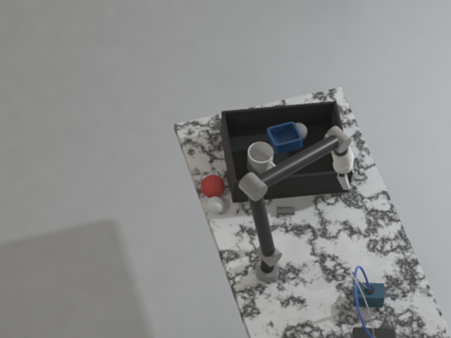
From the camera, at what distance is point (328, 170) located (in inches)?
192.28

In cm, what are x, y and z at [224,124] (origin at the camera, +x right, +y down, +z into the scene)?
(-0.4, -14.9, 483.1)

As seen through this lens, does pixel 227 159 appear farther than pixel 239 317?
No

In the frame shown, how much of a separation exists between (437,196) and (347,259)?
113.2cm

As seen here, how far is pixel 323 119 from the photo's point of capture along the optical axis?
497.2 centimetres

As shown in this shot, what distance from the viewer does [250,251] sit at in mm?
4688

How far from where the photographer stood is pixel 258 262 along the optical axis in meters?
4.62

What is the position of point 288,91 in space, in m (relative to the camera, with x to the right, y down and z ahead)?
(0.265, -0.327, 5.983)

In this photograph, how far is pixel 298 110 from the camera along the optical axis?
4.91 meters

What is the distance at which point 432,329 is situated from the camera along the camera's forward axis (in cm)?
454.6

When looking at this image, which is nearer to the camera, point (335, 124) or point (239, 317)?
point (335, 124)

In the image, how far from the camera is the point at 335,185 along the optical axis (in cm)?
479.5

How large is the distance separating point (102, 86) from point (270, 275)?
1.66m

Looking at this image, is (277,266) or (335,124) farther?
(335,124)

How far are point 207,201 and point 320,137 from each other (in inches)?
19.65

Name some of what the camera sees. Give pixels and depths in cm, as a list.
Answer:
- block (285,210): 476.8 cm
- tray (285,137): 485.8 cm

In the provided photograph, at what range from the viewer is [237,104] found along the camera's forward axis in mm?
5932

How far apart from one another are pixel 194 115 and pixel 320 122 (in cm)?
101.7
